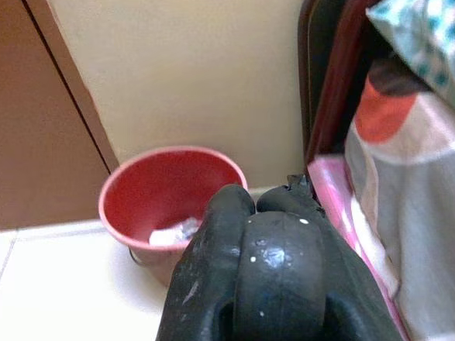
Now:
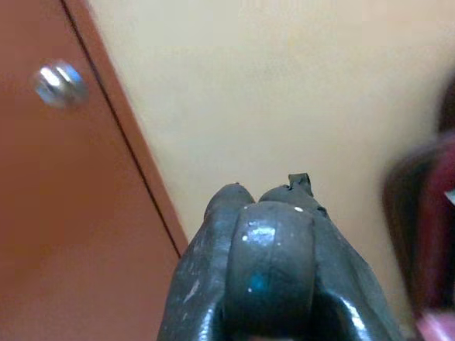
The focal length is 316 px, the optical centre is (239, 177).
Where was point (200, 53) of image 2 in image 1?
out of view
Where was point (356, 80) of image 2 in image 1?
out of view
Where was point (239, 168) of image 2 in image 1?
out of view
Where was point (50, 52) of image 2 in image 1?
out of view
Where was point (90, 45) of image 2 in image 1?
out of view
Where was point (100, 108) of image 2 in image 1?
out of view
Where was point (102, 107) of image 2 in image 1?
out of view
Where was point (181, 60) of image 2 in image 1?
out of view
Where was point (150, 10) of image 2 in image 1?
out of view
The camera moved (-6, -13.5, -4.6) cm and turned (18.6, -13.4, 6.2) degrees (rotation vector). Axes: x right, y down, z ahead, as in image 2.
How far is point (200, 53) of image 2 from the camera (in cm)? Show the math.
In image 1: out of view, so can't triangulate
Depth by eye ≈ 51.6 cm
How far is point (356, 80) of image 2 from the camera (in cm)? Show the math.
In image 1: out of view, so can't triangulate
Depth by eye ≈ 53.6 cm
